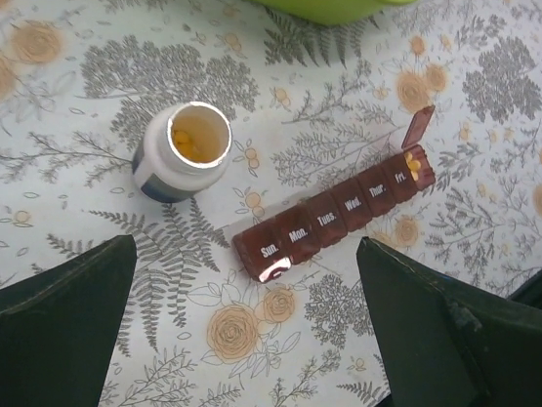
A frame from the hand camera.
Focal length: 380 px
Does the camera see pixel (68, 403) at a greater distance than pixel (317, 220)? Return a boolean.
false

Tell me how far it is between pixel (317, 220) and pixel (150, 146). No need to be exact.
6 inches

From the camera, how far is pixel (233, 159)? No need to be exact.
12 inches

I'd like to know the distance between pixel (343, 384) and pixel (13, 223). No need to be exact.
10 inches

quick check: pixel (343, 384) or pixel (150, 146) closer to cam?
pixel (150, 146)

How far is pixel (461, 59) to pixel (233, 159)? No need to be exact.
12 inches

